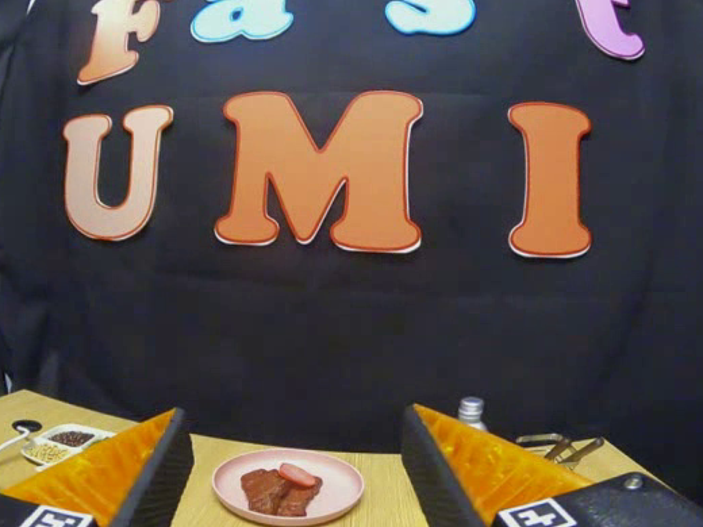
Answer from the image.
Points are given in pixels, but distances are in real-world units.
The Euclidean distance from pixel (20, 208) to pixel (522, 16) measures 126 centimeters.
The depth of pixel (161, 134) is 81 centimeters.
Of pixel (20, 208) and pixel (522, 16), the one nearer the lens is pixel (522, 16).
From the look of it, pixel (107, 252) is 84 centimeters from the camera.
